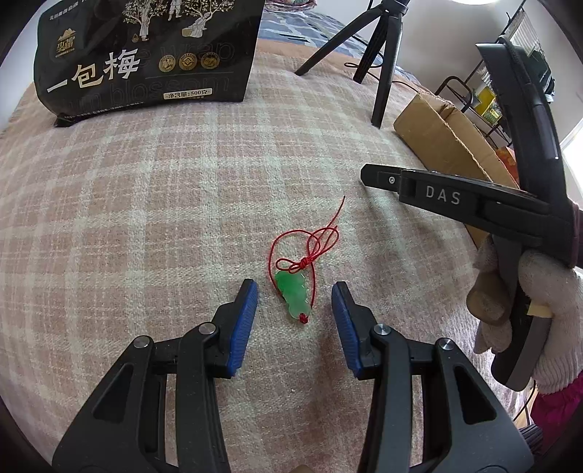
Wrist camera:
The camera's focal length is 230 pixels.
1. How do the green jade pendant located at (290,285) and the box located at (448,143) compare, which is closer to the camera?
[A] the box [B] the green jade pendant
[B] the green jade pendant
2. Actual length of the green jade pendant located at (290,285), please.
0.025 metres
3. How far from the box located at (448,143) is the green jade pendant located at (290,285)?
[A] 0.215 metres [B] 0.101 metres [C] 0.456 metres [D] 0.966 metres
[A] 0.215 metres
